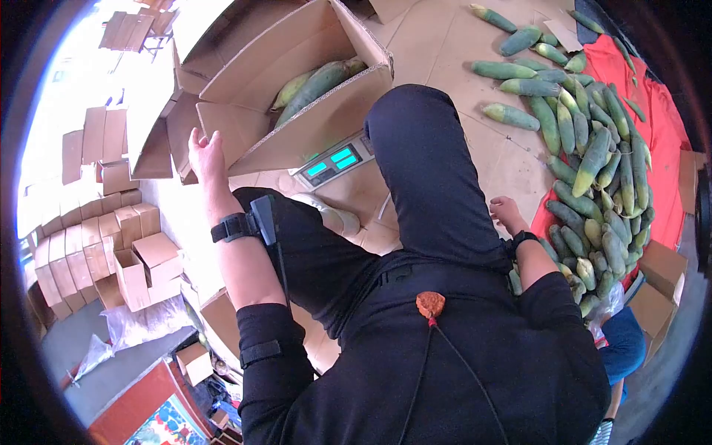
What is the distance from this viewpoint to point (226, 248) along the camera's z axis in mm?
270

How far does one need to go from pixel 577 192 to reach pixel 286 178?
38.41 inches

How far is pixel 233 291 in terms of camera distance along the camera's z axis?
271mm

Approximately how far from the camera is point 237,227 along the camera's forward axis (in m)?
0.278

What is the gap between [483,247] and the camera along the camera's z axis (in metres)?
0.320

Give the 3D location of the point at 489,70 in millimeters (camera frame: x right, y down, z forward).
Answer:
(374, -465, 510)

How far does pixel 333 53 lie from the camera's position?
0.460m

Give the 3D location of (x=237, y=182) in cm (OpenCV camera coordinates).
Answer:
(-46.8, -14.5, 72.3)

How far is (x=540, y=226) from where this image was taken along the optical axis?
616 millimetres

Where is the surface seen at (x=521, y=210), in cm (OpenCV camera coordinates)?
(51.2, -4.0, 63.0)

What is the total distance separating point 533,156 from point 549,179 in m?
0.102

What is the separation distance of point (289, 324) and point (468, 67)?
32.88 inches

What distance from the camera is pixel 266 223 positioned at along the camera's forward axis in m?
0.302

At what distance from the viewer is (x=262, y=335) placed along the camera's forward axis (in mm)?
230

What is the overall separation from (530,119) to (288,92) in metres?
0.693

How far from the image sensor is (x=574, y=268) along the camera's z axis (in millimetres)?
529
